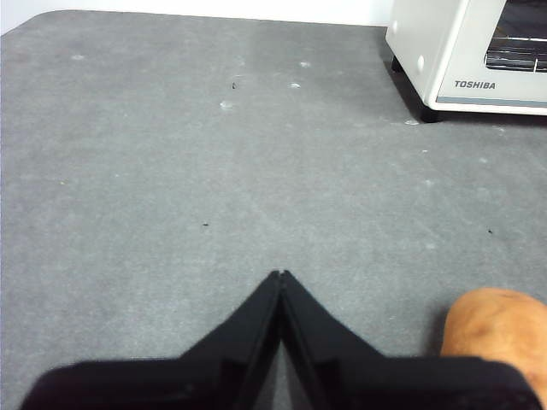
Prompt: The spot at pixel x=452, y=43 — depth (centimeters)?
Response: 35.7

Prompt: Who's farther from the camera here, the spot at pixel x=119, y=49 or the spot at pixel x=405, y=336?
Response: spot at pixel x=119, y=49

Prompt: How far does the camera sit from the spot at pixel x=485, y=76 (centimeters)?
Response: 37.9

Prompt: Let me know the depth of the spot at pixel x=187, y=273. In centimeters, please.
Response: 26.0

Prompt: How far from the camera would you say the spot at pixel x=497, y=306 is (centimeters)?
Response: 18.5

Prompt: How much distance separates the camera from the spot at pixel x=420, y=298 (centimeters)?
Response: 25.5

